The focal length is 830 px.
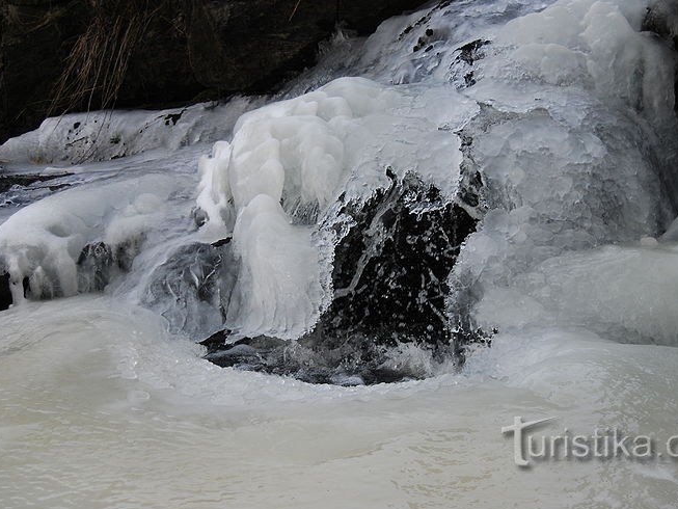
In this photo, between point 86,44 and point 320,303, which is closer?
point 320,303

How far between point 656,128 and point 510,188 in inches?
33.2

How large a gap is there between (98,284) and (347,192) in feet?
4.20

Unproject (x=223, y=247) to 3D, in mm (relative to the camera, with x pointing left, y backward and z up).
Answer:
(497, -3601, 29)

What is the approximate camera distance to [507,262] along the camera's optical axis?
3016 mm

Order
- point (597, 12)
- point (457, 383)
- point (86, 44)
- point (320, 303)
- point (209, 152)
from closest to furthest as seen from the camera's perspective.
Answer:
point (457, 383), point (320, 303), point (597, 12), point (209, 152), point (86, 44)

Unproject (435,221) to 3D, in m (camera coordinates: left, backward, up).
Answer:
(-0.37, -3.14, 0.12)

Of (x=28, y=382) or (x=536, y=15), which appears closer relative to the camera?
(x=28, y=382)

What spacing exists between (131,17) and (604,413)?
5.20m

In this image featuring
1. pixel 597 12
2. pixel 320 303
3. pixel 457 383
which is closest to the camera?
pixel 457 383

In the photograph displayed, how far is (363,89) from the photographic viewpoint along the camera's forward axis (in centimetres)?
376

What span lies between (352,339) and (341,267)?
0.92ft

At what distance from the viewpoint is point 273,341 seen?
320 centimetres

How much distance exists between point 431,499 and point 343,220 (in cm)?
178

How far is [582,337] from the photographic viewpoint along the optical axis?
2554 mm

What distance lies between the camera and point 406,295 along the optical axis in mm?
3120

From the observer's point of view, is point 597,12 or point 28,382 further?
point 597,12

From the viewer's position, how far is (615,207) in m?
3.19

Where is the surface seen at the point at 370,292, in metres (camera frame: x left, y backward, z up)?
(-0.12, -3.16, -0.14)

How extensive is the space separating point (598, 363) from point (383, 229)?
47.6 inches

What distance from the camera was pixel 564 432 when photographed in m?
1.80

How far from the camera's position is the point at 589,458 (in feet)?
5.46

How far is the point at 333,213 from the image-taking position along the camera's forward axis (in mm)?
3273
